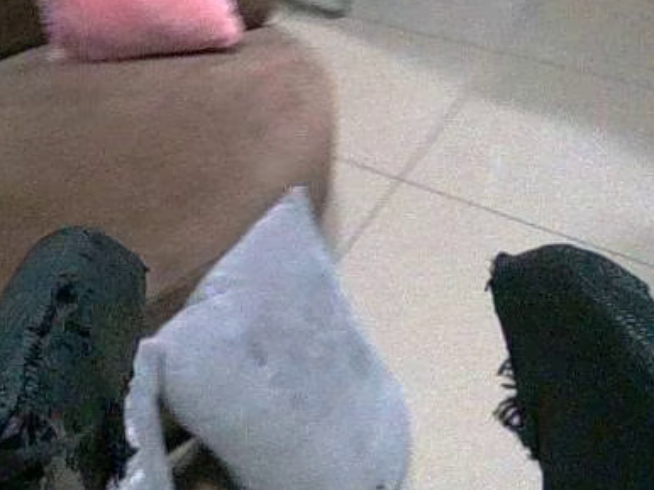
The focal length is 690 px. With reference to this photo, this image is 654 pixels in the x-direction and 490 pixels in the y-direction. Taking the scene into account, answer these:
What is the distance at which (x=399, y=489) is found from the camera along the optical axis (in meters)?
0.90

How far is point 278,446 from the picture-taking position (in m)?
0.69

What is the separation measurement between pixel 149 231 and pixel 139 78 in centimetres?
26.9

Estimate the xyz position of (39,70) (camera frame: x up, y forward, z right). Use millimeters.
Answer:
(239, 905, -394)

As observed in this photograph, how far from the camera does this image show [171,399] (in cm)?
63.1

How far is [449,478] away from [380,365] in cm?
21.0

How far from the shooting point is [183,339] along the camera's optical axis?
0.64m

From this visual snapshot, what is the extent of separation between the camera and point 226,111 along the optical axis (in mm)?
825

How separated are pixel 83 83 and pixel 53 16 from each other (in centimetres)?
11.6

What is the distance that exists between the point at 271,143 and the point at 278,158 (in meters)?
0.03

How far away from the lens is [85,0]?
851 millimetres

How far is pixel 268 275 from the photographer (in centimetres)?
69.4

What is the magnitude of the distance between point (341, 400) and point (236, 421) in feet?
0.40

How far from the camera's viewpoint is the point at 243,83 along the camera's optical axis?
0.87 m

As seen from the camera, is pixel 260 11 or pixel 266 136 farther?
pixel 260 11

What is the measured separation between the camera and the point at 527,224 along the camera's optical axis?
49.11 inches

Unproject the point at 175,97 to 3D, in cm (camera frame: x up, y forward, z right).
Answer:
(18.2, 83.2, -18.7)

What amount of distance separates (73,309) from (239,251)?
630mm

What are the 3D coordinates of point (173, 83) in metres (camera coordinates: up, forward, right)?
(0.204, 0.853, -0.195)
